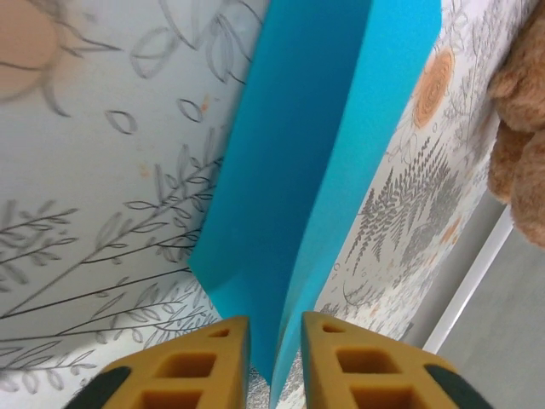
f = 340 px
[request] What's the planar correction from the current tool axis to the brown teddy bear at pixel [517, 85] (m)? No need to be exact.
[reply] 0.18 to the right / 0.05 up
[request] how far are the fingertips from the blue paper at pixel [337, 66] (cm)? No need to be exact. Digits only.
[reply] 7
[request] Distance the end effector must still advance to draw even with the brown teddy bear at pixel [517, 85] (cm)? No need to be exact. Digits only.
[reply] 19
